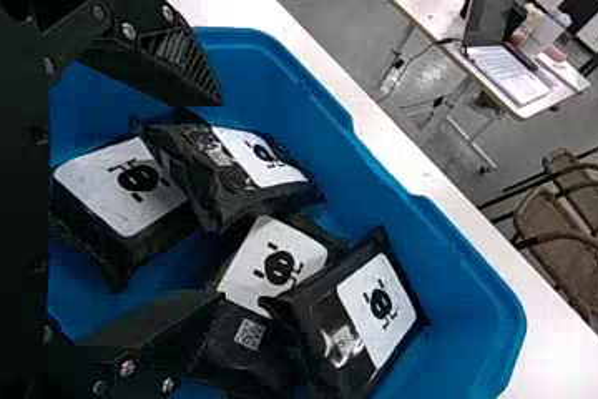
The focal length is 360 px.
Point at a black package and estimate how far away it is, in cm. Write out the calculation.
Position in the image: (352, 315)
Edges: (324, 269), (382, 377)
Size in pixels = √((382 − 324)² + (377 − 269)²) = 123 px
Real size ≈ 7.7 cm
Depth = focal length × real size ÷ size in pixels = 360 × 7.7 ÷ 123 = 22.5 cm
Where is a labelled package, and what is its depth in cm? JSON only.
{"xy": [249, 366], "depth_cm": 18.9}
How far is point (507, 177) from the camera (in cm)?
230.9
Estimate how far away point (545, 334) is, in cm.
38.0
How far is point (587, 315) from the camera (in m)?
1.078
